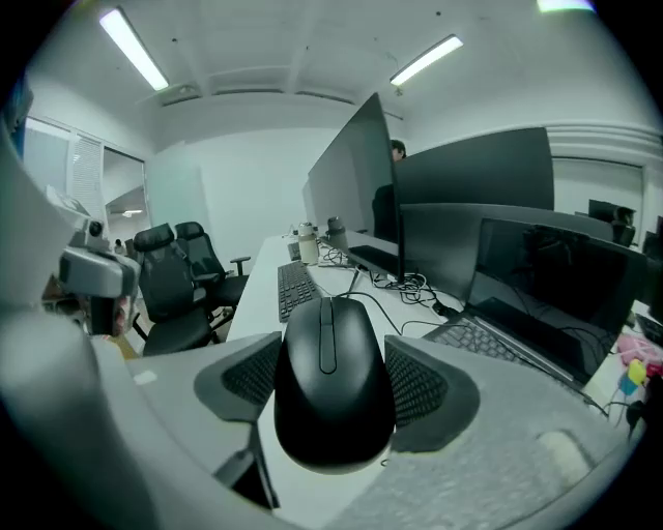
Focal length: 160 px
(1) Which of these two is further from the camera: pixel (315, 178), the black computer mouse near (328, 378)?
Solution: pixel (315, 178)
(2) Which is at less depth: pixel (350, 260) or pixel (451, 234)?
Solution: pixel (451, 234)
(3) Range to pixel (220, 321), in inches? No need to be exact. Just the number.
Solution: 52
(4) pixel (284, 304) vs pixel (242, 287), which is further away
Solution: pixel (242, 287)
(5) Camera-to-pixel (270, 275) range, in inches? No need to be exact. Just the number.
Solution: 27
